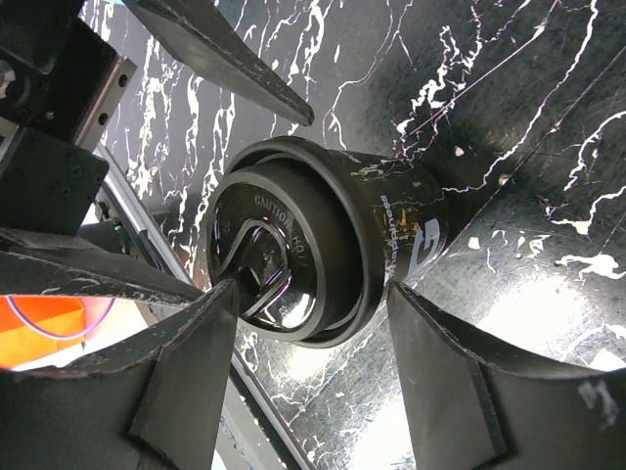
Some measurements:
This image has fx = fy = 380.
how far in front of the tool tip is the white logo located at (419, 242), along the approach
0.026 m
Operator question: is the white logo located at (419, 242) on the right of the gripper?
yes
